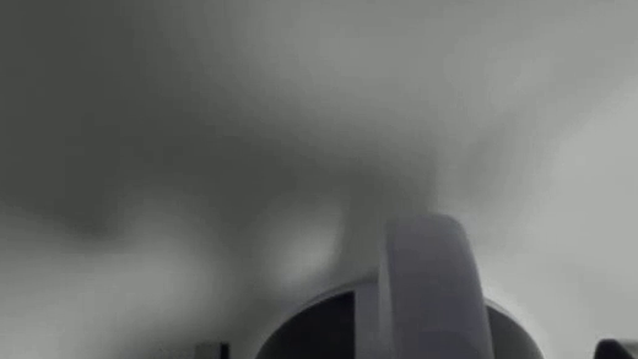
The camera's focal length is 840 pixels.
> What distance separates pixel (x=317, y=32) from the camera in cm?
roughly 18.7 cm
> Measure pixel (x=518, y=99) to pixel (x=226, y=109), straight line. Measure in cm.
roughly 6.5 cm
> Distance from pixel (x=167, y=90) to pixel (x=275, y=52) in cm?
roughly 2.6 cm
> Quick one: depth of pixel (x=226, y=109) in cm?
roughly 19.6 cm
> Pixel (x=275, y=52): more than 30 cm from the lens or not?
no
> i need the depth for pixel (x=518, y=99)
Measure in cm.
roughly 19.4 cm
